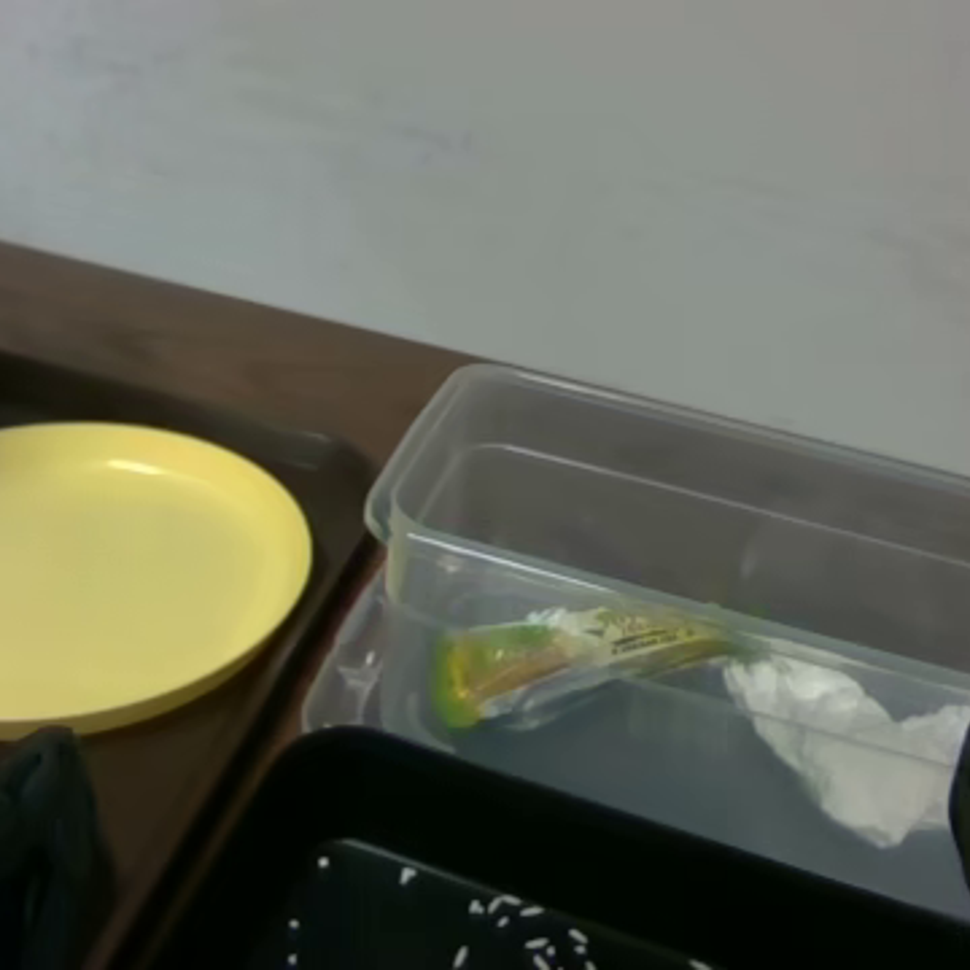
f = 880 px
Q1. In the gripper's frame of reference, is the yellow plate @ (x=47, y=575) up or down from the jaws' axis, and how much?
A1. The TCP, moving up or down in the tool frame to center on the yellow plate @ (x=47, y=575), needs to go 10.6 cm down.

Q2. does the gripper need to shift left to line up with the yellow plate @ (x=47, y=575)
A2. Yes

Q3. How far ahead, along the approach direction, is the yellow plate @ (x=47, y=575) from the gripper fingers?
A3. The forward offset of the yellow plate @ (x=47, y=575) from the gripper's fingertips along the gripper's axis is 22.6 cm.

